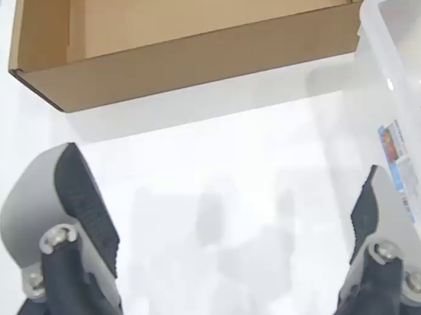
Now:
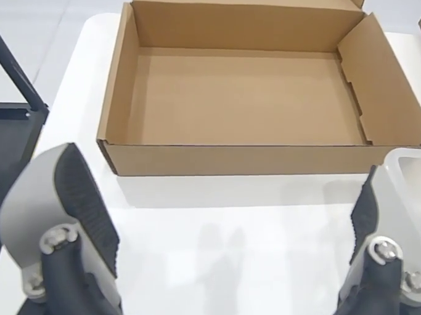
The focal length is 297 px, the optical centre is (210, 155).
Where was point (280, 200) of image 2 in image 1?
[253, 102]
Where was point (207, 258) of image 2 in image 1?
[174, 182]
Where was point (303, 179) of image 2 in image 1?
[279, 73]
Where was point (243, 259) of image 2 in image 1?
[215, 175]
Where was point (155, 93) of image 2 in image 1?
[96, 14]
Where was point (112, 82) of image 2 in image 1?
[23, 4]
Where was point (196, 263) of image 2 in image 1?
[163, 188]
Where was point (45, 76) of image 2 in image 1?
hidden
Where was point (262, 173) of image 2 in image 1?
[227, 75]
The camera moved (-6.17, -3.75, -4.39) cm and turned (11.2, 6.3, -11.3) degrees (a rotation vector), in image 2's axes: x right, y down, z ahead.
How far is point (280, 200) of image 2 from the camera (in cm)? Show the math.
Same point in image 1: (253, 102)
Lens distortion: small
Corrected for the turn = (253, 102) rotated by (-11.2, -6.3, 11.3) degrees = (223, 167)
Parallax in x = 223 − 280 = -57 px
Pixels from centre = 223 − 210 = 13 px
Depth = (focal length × move right − pixels from centre × move ahead) / parallax = (297 × (-6.17) − 13 × (-4.39)) / (-57) = (-1832.49 − (-57.07)) / (-57) = -1775.42 / (-57) = 31.1 cm
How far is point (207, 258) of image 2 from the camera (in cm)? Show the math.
Same point in image 1: (174, 182)
Lens distortion: small
Corrected for the turn = (174, 182) rotated by (-11.2, -6.3, 11.3) degrees = (128, 232)
Parallax in x = 128 − 207 = -79 px
Pixels from centre = 128 − 210 = -82 px
Depth = (focal length × move right − pixels from centre × move ahead) / parallax = (297 × (-6.17) − (-82) × (-4.39)) / (-79) = (-1832.49 − 359.98) / (-79) = -2192.47 / (-79) = 27.8 cm
